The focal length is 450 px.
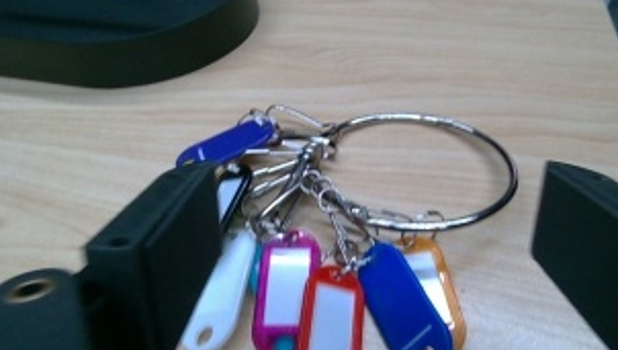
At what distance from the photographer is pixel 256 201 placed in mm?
188

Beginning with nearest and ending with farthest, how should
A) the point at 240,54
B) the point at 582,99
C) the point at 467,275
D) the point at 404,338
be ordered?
the point at 404,338 < the point at 467,275 < the point at 582,99 < the point at 240,54

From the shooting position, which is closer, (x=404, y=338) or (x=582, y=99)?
(x=404, y=338)

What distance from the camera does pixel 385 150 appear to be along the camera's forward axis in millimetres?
207

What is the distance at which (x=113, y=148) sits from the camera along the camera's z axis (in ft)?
0.736

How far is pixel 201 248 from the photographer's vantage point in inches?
3.56

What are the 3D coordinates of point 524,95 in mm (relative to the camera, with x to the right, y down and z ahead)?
(114, -42, 227)

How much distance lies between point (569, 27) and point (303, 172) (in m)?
0.211

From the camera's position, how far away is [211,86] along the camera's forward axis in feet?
0.834

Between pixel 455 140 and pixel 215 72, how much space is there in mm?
143

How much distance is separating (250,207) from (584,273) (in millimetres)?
126

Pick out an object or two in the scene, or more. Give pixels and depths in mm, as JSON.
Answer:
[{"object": "tags", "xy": [338, 303], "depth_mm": 148}]

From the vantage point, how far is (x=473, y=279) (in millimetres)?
157

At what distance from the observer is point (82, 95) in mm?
259

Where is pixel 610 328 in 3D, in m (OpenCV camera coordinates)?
(0.052, 0.026, 0.073)

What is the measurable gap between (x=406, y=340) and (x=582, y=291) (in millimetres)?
67

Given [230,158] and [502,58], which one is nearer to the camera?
[230,158]

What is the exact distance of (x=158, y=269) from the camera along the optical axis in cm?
7.1
